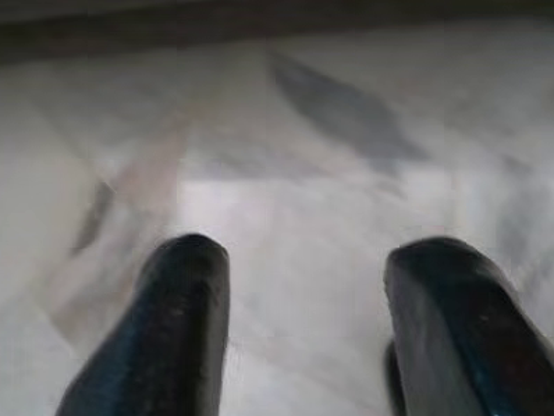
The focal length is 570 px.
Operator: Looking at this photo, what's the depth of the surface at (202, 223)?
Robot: 67.8 centimeters from the camera.
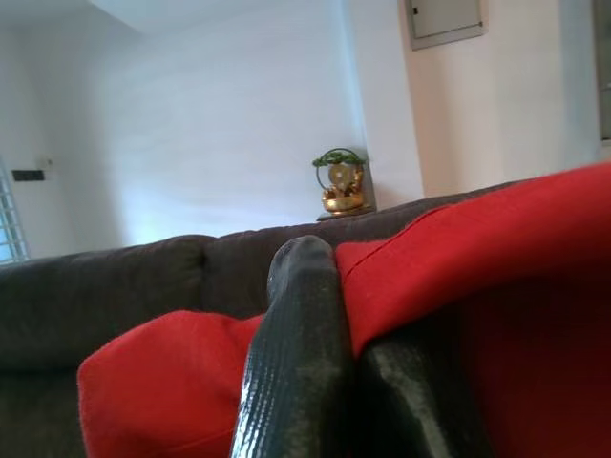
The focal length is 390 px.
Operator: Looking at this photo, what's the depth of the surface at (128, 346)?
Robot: 9.7 centimeters from the camera.
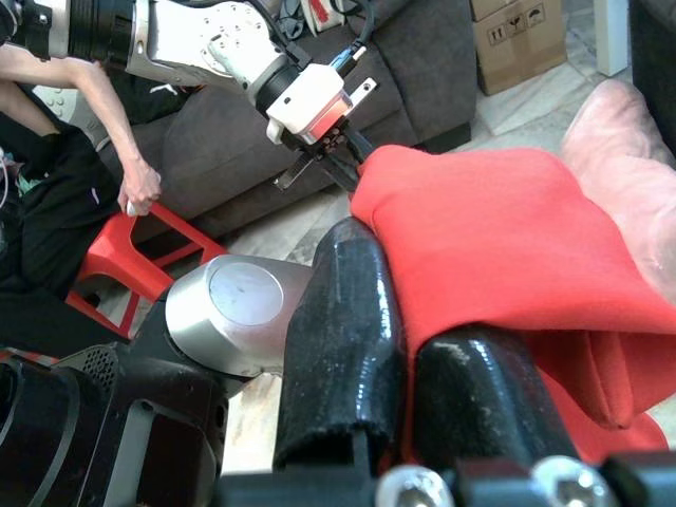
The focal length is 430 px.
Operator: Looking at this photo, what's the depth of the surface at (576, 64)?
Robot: 97.4 centimeters from the camera.
